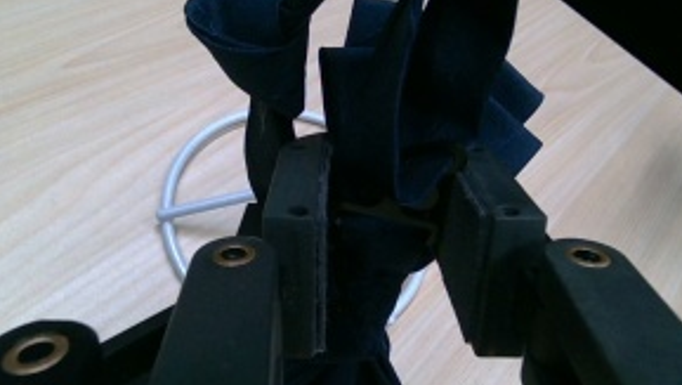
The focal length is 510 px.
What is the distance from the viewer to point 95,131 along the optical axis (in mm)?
258

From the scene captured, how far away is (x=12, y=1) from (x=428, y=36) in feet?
0.94

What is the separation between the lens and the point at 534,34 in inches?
17.09

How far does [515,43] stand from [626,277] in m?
0.39

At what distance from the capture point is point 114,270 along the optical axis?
22.3cm

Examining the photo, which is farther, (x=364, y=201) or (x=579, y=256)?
(x=364, y=201)

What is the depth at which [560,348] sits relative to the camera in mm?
72

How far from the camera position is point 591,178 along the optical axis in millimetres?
350

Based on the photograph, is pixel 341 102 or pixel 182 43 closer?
pixel 341 102

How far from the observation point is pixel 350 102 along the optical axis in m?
0.10

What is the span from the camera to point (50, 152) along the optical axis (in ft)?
0.80

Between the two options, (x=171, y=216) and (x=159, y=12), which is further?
(x=159, y=12)

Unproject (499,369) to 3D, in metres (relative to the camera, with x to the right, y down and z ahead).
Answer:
(0.077, 0.086, 0.250)

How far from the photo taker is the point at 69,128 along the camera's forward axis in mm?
254

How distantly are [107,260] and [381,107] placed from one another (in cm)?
17.2

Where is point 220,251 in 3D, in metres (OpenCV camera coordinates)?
(-0.018, 0.009, 0.077)

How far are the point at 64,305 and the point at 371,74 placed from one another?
175 millimetres

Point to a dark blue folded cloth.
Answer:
(402,95)
